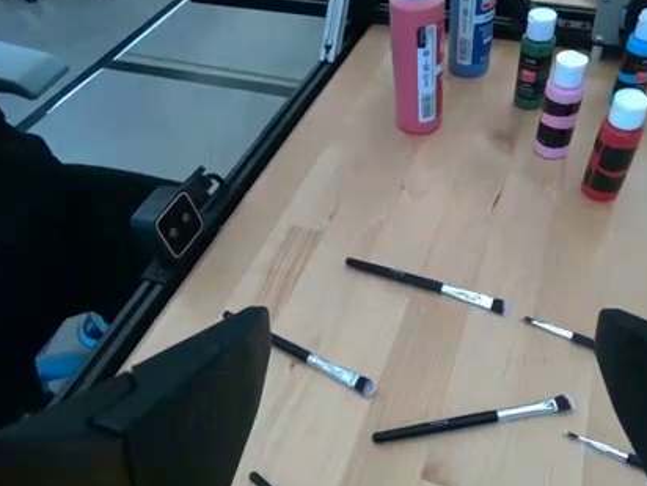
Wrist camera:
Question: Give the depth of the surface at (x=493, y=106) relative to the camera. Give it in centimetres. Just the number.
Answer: 54.3

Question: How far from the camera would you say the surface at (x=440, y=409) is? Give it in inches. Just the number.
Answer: 13.3

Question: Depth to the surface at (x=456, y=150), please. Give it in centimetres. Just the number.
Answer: 50.5

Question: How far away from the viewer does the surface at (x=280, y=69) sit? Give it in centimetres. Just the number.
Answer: 219.8

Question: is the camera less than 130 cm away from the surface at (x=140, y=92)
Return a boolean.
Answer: false

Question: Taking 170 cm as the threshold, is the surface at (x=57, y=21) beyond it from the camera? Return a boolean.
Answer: true

